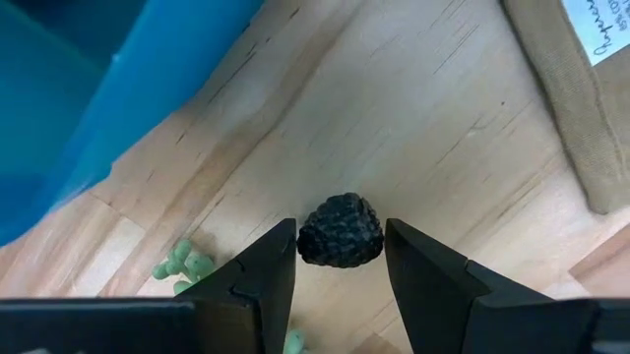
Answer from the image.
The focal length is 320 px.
<question>does the gripper need to shift right to line up with the tan cloth located at (587, 88)
Answer yes or no.</question>
<answer>Yes.</answer>
<question>relative position of the blue container located at (64, 94) wrt fingertips in gripper coords
I need it in inches.</question>
<answer>To get to the blue container located at (64, 94): 2.8 inches left, 1.9 inches up and 0.7 inches back.</answer>
<question>Am I supposed to move up or down in my camera frame to point at the tan cloth located at (587, 88)?</question>
<answer>The gripper should go up.</answer>
<question>How far is the tan cloth located at (587, 88) in front of your fingers, counting only the direction they point? I need it in inches.</question>
<answer>About 0.3 inches along the axis.</answer>
